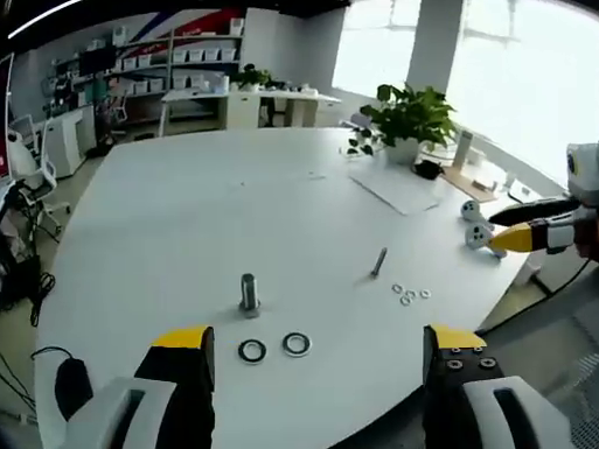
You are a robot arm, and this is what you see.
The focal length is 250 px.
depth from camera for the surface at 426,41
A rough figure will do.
Roughly 1981 mm.
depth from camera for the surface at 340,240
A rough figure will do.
Roughly 483 mm.
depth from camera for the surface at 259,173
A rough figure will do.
Roughly 712 mm.
